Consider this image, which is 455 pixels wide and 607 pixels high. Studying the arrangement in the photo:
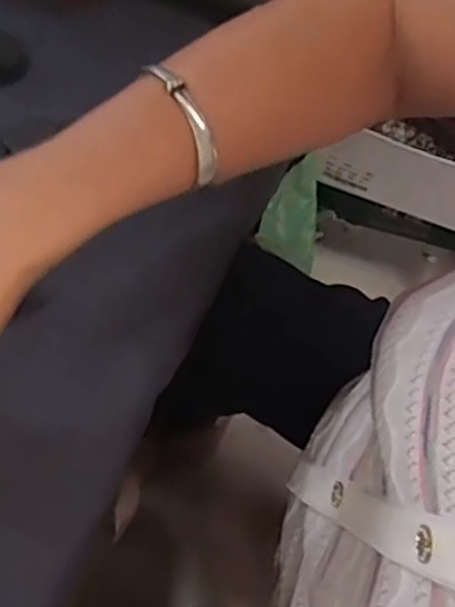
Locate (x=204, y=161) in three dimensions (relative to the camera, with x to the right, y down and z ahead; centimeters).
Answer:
(-1.1, -6.1, 30.0)

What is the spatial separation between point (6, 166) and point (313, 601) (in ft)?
0.779

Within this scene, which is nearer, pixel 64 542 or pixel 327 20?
pixel 327 20

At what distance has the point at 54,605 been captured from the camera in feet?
1.055

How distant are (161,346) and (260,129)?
0.128m

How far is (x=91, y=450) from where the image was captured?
362 mm

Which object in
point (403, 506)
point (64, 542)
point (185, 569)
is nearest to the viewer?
point (403, 506)

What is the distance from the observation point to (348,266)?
40.23 inches

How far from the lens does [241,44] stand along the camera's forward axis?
30.8 centimetres

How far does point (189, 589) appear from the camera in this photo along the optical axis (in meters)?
0.793

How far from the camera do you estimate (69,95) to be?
45.1 cm

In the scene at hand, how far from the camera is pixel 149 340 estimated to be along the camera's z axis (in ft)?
1.234

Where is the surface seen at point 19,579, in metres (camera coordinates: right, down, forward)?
(-0.098, 0.128, 0.324)

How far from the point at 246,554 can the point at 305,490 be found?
465mm

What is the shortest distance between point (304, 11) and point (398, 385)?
0.550ft

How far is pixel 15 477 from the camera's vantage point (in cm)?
34.8

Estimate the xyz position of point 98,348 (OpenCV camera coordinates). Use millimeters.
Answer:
(-70, 24, 372)

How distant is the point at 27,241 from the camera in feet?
0.887

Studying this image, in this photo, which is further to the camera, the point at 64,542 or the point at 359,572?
the point at 64,542

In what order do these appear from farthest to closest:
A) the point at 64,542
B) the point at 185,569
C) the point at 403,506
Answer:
the point at 185,569 → the point at 64,542 → the point at 403,506

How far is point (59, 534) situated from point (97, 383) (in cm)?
7.7

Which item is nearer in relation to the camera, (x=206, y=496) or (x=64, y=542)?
(x=64, y=542)

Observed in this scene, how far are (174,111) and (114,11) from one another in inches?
9.61
